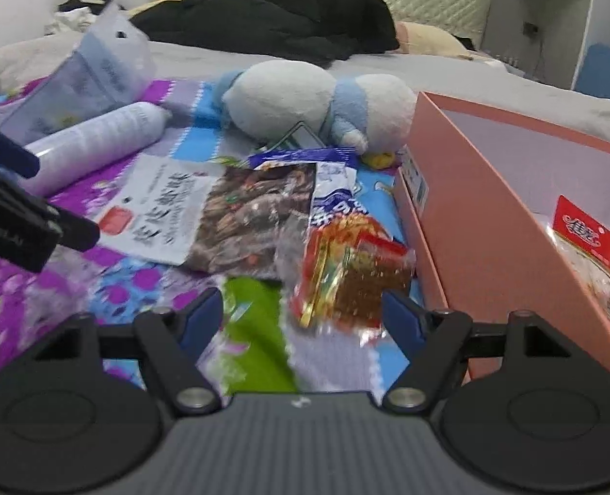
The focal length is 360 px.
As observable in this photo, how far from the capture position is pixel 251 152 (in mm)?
413

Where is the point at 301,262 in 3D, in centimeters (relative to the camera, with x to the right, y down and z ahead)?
(-0.3, 1.1, 26.1)

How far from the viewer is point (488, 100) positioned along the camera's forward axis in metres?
0.57

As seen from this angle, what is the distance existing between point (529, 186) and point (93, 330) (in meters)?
0.44

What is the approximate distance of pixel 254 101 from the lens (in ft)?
1.23

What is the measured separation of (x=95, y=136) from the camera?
1.083 ft

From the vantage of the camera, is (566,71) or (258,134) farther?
(566,71)

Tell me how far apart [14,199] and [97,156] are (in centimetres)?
27.6

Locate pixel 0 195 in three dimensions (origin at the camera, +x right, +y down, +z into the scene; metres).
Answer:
(-0.111, -0.015, 0.095)

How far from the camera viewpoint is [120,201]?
0.31 m

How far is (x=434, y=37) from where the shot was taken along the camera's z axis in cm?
100.5

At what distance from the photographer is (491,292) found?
0.541 ft

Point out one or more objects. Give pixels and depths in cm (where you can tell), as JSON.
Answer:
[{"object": "clear pouch", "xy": [93, 78]}, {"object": "pink box", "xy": [485, 242], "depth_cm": 17.7}, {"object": "white cylinder bottle", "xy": [98, 146], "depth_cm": 33.5}]

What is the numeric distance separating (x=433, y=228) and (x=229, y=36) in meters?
0.59

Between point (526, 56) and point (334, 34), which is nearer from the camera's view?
point (334, 34)

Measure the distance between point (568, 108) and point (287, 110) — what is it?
76.1cm

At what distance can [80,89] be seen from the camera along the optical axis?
12.10 inches
